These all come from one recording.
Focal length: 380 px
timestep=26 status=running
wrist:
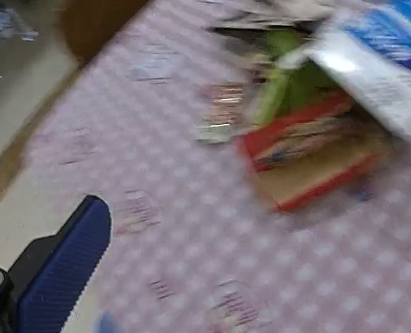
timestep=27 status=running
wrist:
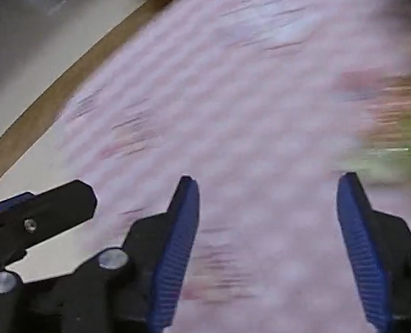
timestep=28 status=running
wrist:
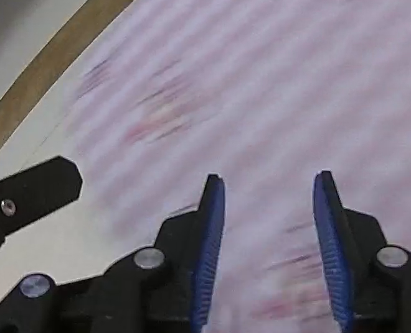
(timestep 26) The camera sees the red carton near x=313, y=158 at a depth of 309 millimetres.
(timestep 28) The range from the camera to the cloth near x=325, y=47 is 215 millimetres.
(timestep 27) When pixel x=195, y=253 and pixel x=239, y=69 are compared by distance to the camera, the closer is pixel x=195, y=253.
